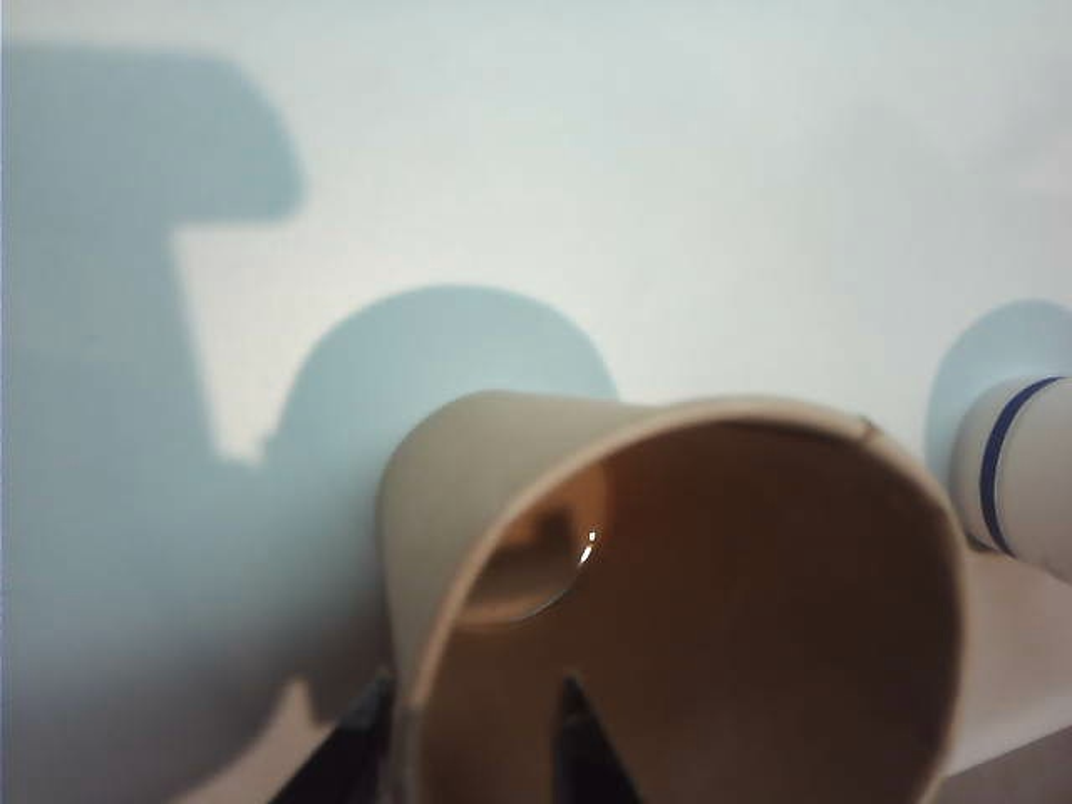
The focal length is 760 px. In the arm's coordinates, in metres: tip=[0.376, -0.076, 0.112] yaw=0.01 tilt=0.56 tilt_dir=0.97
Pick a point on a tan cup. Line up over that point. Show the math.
Tan cup: at (739, 565)
Where the gripper would land: (387, 554)
Gap right in the picture ≈ 0.059 m
Gap up in the picture ≈ 0.005 m
Picture right, in the arm's axes = (cos(yaw), sin(yaw)) = (cos(0.01), sin(0.01)) = (1.000, 0.010)
Picture up, in the arm's axes = (-sin(yaw), cos(yaw)) = (-0.010, 1.000)
Move = gap right · picture right + gap up · picture up = 0.059 · (1.000, 0.010) + 0.005 · (-0.010, 1.000) = (0.059, 0.006) m
Goal = tip + move = (0.376, -0.076) + (0.059, 0.006) = (0.435, -0.070) m
Length of the move = √(0.059² + 0.006²) = 0.059 m
Lined up already (within 0.02 m)? 0.059 ≥ 0.02, so no
